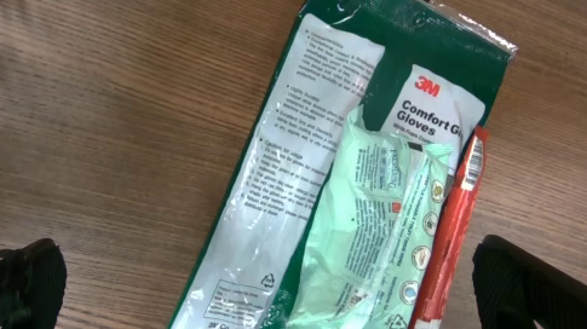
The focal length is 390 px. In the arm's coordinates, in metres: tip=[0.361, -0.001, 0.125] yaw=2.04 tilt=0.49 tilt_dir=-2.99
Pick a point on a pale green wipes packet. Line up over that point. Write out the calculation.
Pale green wipes packet: pixel (369, 242)
Going straight down, the gripper lands at: (231, 185)
Offset right in the image: about 0.069 m
Offset up in the image: about -0.026 m
Image right, in the arm's axes = (cos(yaw), sin(yaw)) = (cos(2.04), sin(2.04)) = (-0.452, 0.892)
Image up, in the arm's axes = (-sin(yaw), cos(yaw)) = (-0.892, -0.452)
Move = offset right * image right + offset up * image up = 0.069 * (-0.452, 0.892) + (-0.026) * (-0.892, -0.452) = (-0.008, 0.073) m
Goal = tip + move = (0.361, -0.001) + (-0.008, 0.073) = (0.353, 0.072) m
Length of the move = sqrt((-0.008)^2 + 0.073^2) = 0.073 m
Lined up already (within 0.02 m)? 0.073 >= 0.02, so no
